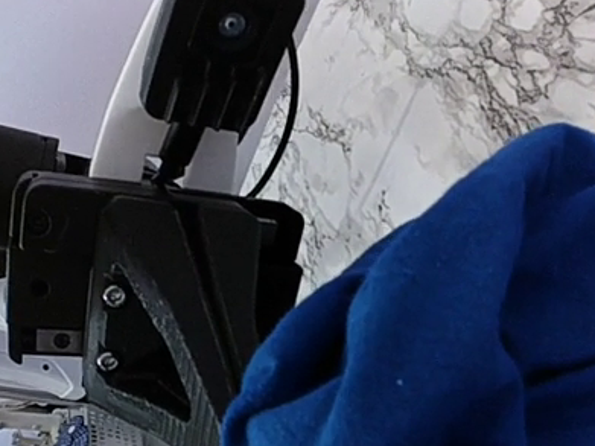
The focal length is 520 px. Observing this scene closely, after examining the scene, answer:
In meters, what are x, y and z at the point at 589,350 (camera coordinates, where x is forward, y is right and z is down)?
(0.100, 0.064, 0.027)

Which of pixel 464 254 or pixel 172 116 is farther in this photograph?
pixel 172 116

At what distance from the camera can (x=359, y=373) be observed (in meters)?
0.081

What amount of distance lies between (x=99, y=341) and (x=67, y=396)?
0.343m

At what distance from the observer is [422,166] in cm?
30.9

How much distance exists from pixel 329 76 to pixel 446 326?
0.394 meters

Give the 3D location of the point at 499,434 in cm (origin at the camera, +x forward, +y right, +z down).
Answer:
(8.1, 3.5, 3.6)

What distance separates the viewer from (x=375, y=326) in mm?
84

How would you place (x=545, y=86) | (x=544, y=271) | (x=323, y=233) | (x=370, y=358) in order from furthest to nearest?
1. (x=323, y=233)
2. (x=545, y=86)
3. (x=544, y=271)
4. (x=370, y=358)

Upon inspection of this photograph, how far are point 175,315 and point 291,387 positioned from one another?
0.124 feet

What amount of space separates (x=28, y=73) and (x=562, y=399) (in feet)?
1.936

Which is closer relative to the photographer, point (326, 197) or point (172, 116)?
point (172, 116)

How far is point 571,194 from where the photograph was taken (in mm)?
109

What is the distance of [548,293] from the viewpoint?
103mm

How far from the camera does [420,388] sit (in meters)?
0.078

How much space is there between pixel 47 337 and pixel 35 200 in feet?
0.169

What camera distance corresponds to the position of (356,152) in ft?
1.246

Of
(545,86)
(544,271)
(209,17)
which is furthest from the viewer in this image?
(545,86)

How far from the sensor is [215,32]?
135 millimetres

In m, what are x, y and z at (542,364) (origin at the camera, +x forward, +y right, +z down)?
(0.100, 0.052, 0.029)

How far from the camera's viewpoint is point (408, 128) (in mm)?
329

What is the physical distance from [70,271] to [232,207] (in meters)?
0.054

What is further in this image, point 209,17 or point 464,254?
point 209,17
